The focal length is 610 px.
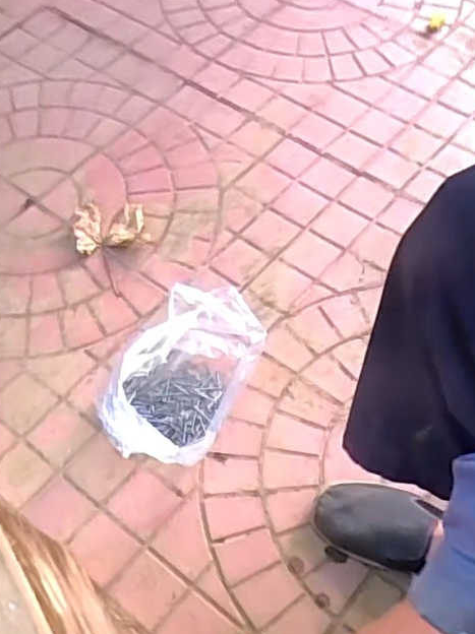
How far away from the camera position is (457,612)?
0.342 meters

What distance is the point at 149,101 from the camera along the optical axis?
1.237m

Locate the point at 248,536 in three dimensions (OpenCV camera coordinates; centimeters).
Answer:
(1.4, 28.1, 73.6)

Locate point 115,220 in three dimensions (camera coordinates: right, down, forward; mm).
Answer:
(-206, -153, 1050)

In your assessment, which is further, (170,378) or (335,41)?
(335,41)

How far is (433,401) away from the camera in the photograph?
1.838 ft

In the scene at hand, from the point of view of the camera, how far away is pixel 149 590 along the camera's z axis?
2.272 feet

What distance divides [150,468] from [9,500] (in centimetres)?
19.3

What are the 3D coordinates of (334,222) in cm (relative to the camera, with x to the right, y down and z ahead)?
(16.0, -15.1, 107.8)

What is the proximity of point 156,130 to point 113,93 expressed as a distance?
0.128m

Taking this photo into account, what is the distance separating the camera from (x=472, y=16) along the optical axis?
143.0cm

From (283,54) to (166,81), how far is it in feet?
0.838

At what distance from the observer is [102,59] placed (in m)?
1.267

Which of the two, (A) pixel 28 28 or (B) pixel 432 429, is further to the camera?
(A) pixel 28 28

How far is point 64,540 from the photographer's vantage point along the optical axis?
73.0cm

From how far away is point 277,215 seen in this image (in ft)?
3.576

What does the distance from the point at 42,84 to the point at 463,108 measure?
31.67 inches

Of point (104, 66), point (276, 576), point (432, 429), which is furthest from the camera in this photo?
point (104, 66)

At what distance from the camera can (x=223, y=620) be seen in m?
0.673

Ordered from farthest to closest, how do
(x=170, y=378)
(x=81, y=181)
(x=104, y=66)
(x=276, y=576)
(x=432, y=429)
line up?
1. (x=104, y=66)
2. (x=81, y=181)
3. (x=170, y=378)
4. (x=276, y=576)
5. (x=432, y=429)

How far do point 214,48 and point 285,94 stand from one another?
0.617ft

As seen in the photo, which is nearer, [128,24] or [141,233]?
[141,233]

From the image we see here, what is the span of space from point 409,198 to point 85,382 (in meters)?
0.634
